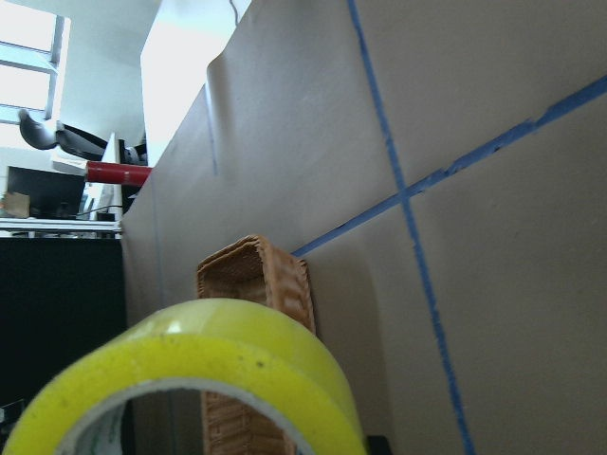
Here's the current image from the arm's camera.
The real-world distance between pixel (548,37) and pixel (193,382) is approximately 31 centimeters.
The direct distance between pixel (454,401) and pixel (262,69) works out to 50 centimeters.
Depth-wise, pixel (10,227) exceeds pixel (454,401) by 94 centimeters.
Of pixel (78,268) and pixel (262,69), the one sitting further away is pixel (78,268).
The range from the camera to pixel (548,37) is 29 centimeters.
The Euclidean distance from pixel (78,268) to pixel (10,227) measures 22 centimeters.
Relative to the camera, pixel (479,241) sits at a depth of 33 centimeters.
